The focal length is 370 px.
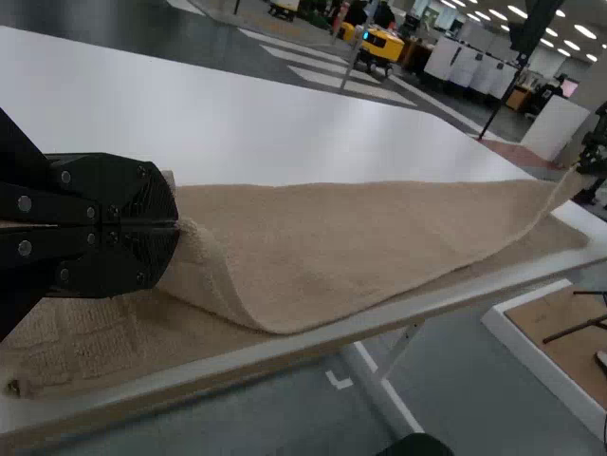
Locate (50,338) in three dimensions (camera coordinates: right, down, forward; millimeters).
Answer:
(-135, 61, 198)

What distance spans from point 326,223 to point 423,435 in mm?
637

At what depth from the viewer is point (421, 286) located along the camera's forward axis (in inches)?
14.35

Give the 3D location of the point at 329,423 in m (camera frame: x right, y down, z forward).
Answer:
(0.076, 0.569, 1.060)

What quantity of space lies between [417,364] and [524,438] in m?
0.411

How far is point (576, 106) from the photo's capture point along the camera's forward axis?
5.560 m

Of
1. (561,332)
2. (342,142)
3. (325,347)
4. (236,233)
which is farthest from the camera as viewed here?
(561,332)

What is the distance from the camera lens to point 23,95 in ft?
1.283

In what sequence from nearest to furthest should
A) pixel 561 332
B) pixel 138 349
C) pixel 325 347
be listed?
pixel 138 349 < pixel 325 347 < pixel 561 332

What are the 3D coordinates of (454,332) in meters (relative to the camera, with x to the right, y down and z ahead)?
(0.651, 0.465, 1.588)

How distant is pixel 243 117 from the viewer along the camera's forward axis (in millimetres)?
558

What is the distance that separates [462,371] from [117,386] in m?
1.487

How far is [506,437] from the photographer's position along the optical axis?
1.235 meters

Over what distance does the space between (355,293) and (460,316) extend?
5.177 feet

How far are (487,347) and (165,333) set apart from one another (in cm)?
167.8

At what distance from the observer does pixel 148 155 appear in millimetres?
385

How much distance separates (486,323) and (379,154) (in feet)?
4.617

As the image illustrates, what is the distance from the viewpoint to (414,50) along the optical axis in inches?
349.16

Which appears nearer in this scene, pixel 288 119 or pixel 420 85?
pixel 288 119

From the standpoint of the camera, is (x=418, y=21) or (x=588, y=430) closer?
(x=588, y=430)

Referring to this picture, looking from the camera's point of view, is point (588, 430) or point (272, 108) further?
point (588, 430)

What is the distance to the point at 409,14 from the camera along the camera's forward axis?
30.407 feet

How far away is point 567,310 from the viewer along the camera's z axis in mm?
1856
